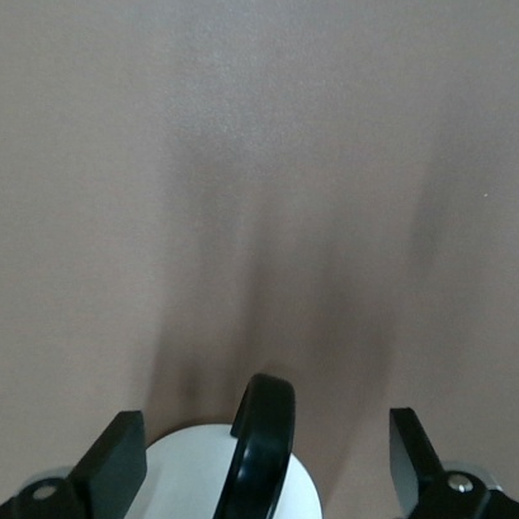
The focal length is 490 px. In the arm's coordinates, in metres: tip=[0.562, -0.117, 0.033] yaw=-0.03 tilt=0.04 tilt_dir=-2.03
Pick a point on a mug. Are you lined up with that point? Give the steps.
Mug: pixel (227, 485)
Spot straight below the gripper: (267, 423)
Error right in the image ≈ -0.010 m
Error up in the image ≈ -0.006 m
Image right, in the arm's axes = (cos(yaw), sin(yaw)) = (cos(-0.03), sin(-0.03)) = (1.000, -0.030)
Image up, in the arm's axes = (-sin(yaw), cos(yaw)) = (0.030, 1.000)
Move = error right × image right + error up × image up = -0.010 × (1.000, -0.030) + (-0.006) × (0.030, 1.000) = (-0.010, -0.006) m
Goal = tip + move = (0.562, -0.117) + (-0.010, -0.006) = (0.552, -0.123) m
Distance to move = √((-0.010)² + (-0.006)²) = 0.012 m
Lined up (within 0.02 m)? 0.012 < 0.02, so yes
